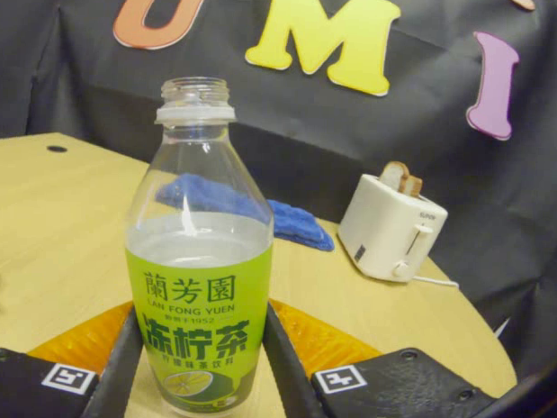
1. Looking at this photo, is the spot at x=289, y=277 farther from the camera than the spot at x=144, y=51?
No
2. Need the farther of the spot at x=382, y=282 and the spot at x=157, y=85 from the camera.
The spot at x=157, y=85
3. Camera distance of the spot at x=338, y=10? A rough figure will do.
55 centimeters
4. What's the range from the camera to the spot at x=122, y=34? A rough figure will do.
64 centimeters
5. At what distance from the camera does the spot at x=188, y=28 appear? A rough figure will do.
62 centimeters
